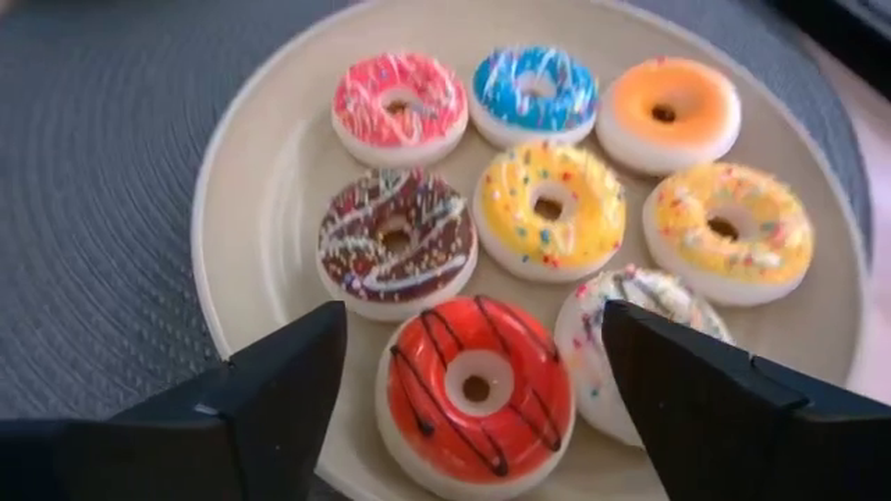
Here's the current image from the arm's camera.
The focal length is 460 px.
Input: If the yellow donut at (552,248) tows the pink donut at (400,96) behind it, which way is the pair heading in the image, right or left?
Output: Right
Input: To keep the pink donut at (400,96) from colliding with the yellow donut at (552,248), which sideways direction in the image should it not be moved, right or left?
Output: Right
